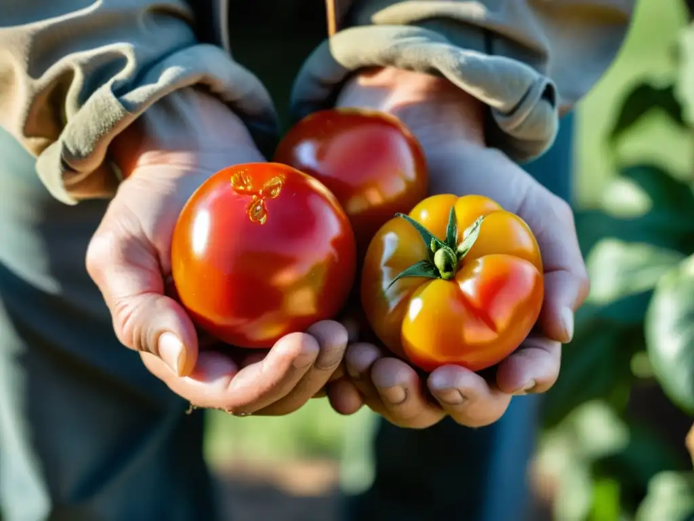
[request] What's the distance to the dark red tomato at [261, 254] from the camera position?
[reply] 52.2 cm.
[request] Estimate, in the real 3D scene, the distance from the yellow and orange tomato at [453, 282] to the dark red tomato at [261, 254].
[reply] 8.3 cm.
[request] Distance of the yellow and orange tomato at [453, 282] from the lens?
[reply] 52.7 cm.
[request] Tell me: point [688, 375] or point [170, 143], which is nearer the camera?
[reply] Point [170, 143].
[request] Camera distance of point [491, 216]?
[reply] 53.6 cm.
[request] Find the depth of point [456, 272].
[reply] 53.1 cm.
